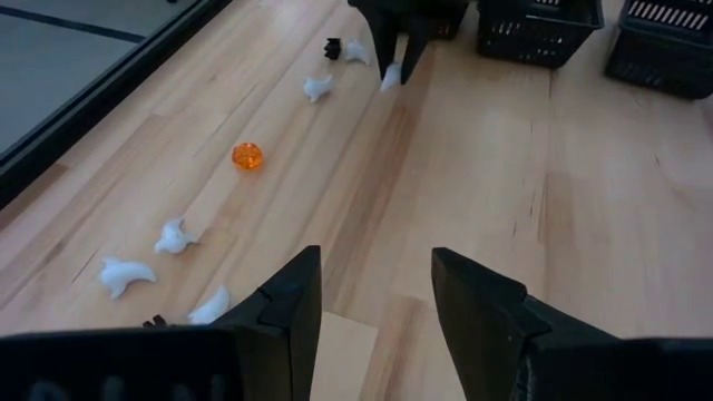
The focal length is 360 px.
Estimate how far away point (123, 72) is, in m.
0.336
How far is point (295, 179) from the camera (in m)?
0.284
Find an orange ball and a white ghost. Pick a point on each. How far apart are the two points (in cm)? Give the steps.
Orange ball: at (246, 152), depth ≈ 28.8 cm
White ghost: at (123, 272), depth ≈ 23.0 cm
Offset across the image ≈ 10.6 cm
Depth offset = 28.8 - 23.0 = 5.8 cm
Straight-line distance = sqrt(offset across the image^2 + depth offset^2) = sqrt(10.6^2 + 5.8^2) = 12.1 cm
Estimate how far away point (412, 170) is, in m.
0.289
